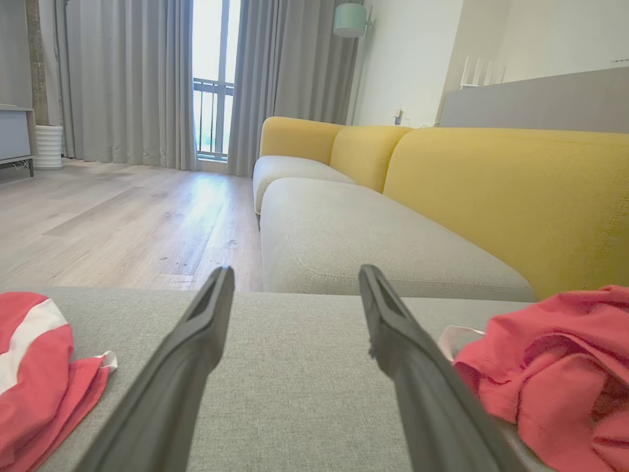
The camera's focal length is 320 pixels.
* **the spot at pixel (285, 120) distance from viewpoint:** 2.71 metres.
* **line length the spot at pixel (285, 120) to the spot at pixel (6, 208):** 1.98 metres.
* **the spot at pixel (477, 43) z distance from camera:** 1.75 metres.
